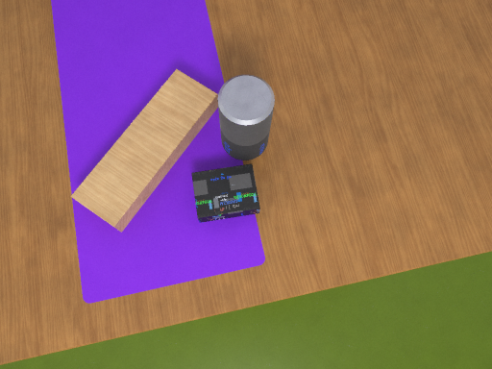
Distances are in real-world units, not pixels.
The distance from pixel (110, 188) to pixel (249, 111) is 8 inches.
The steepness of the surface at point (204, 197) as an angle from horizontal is 0°.
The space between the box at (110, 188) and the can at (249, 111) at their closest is 1 inch.
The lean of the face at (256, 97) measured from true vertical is 90°.
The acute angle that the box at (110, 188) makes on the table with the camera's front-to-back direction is 31°.
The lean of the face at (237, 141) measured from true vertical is 0°.
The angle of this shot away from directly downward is 17°.
